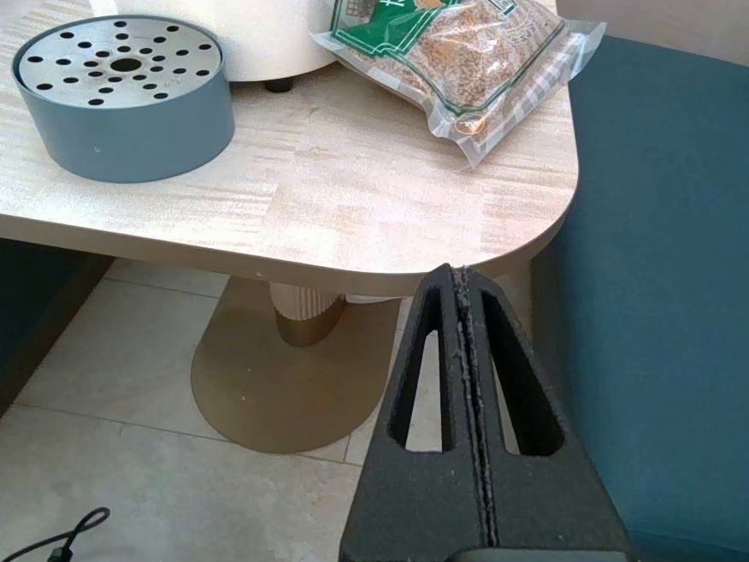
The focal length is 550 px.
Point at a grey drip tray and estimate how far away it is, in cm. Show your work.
Pixel: (123, 96)
Edge pixels: (30, 113), (228, 83)
Apparent size = sqrt((228 - 30)**2 + (113 - 83)**2) = 200 px
True size ~ 11.0 cm
Depth = focal length * true size / apparent size = 550 * 11.0 / 200 = 30.2 cm
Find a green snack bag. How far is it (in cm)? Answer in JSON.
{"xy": [455, 51], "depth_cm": 36.3}
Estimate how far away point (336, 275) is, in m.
0.304
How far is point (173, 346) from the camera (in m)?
1.075
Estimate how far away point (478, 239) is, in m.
0.319
